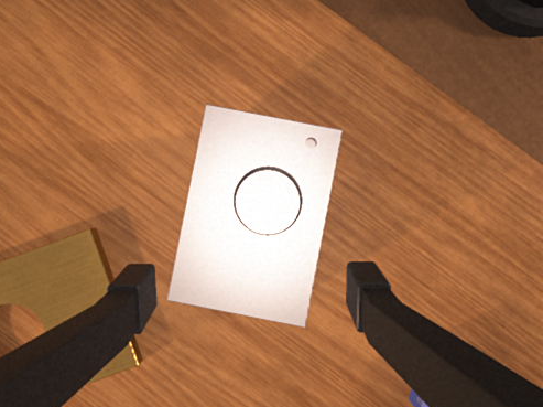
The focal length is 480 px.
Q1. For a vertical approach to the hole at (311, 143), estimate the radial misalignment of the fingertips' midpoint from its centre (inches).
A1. 2.4 inches

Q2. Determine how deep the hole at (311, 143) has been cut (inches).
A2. 0.2 inches

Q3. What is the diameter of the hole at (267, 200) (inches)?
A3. 1.3 inches

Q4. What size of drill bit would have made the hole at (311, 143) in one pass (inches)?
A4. 0.2 inches

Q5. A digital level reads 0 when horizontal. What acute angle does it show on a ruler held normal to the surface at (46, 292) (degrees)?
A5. 90 deg

